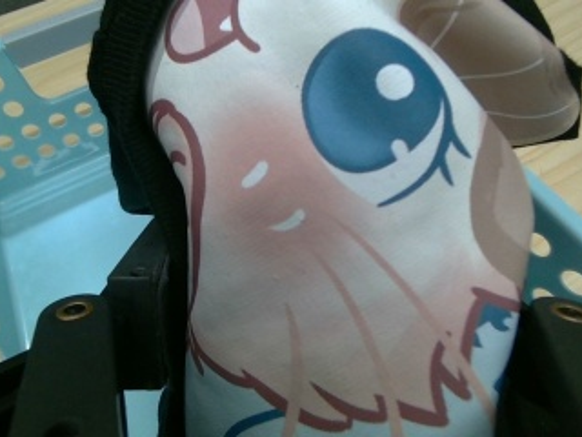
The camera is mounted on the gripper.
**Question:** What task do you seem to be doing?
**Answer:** Handling a printed fabric item

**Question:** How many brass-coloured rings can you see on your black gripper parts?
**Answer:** There are two, one on each side.

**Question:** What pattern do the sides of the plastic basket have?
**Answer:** They have rows of round holes.

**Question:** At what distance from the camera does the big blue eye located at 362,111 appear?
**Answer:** 55 mm.

